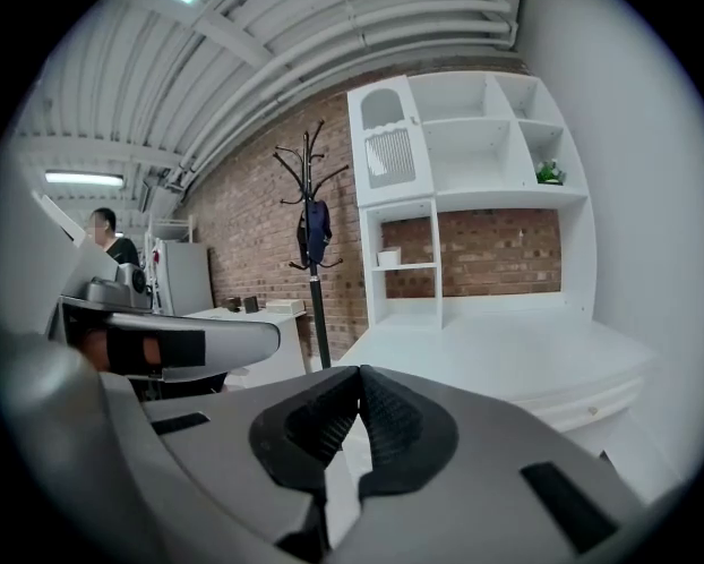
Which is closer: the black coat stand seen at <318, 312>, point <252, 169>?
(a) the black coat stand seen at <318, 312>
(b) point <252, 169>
a

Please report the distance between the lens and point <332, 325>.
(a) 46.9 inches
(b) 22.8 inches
a

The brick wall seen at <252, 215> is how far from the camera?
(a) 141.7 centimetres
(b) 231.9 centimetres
a

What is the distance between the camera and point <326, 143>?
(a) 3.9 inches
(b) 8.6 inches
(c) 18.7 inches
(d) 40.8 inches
d

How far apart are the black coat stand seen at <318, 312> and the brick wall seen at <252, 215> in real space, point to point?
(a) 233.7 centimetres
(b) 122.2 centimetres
b

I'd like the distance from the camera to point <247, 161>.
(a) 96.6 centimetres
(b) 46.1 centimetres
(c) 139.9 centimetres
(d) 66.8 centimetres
c

